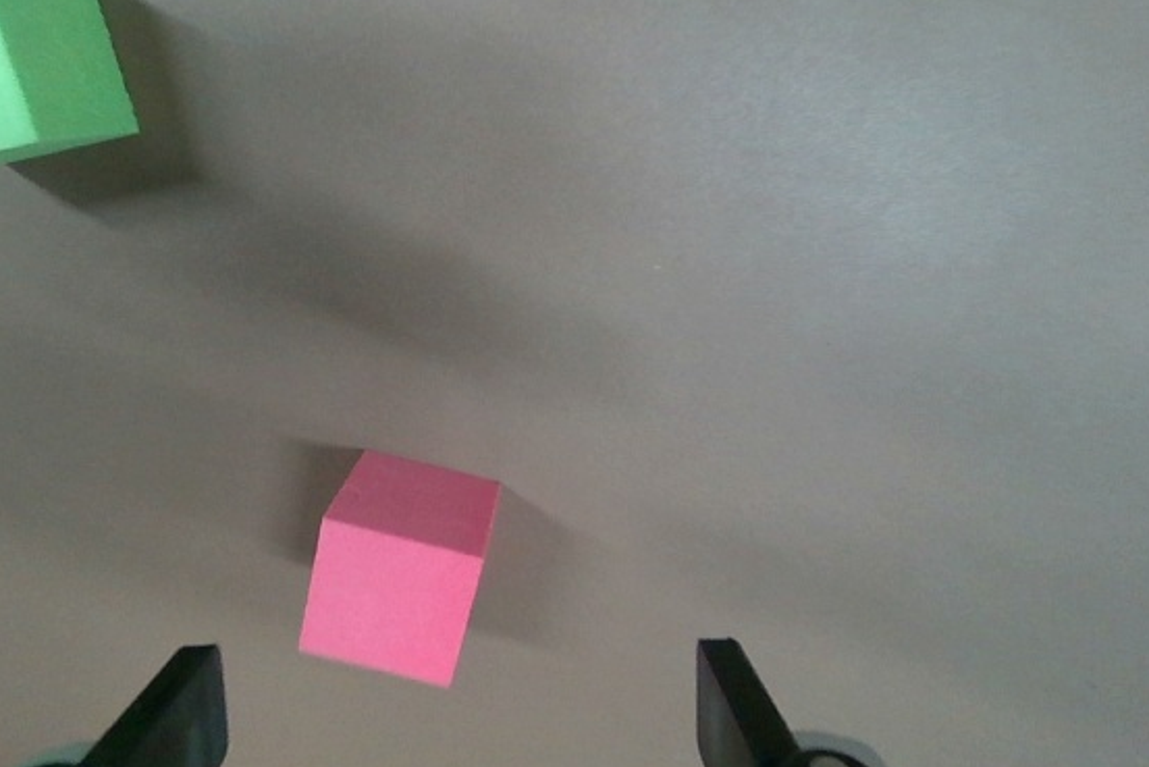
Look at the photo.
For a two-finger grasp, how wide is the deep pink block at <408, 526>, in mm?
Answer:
about 57 millimeters
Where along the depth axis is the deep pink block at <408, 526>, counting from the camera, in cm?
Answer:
about 28.9 centimeters
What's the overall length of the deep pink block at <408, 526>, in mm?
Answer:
about 81 millimeters
